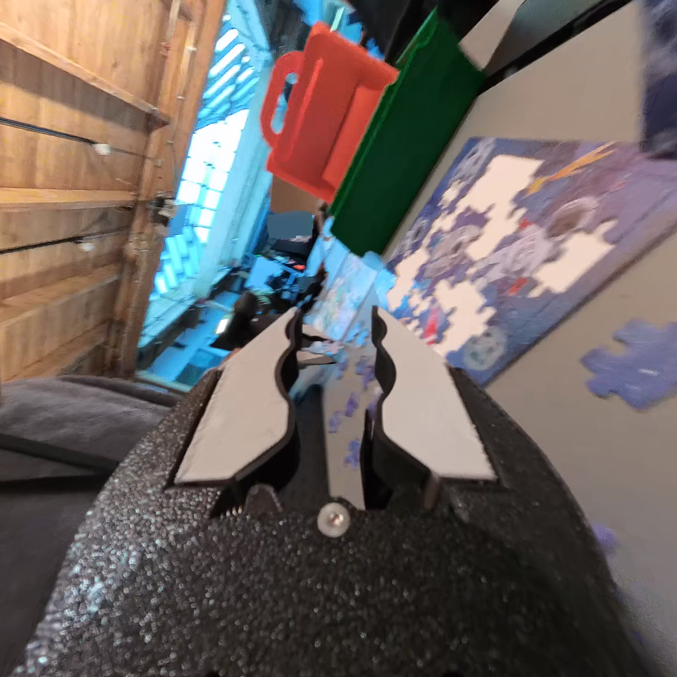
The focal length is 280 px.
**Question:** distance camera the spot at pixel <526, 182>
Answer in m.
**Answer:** 0.221 meters.

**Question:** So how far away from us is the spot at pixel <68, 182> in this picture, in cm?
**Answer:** 331.6 centimeters.

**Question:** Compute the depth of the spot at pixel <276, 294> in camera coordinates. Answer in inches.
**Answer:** 179.1 inches.

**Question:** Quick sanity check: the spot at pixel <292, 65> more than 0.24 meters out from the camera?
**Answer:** Yes.

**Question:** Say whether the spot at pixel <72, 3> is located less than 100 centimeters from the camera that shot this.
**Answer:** No.

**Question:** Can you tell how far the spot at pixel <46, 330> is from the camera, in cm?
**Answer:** 382.8 centimeters.

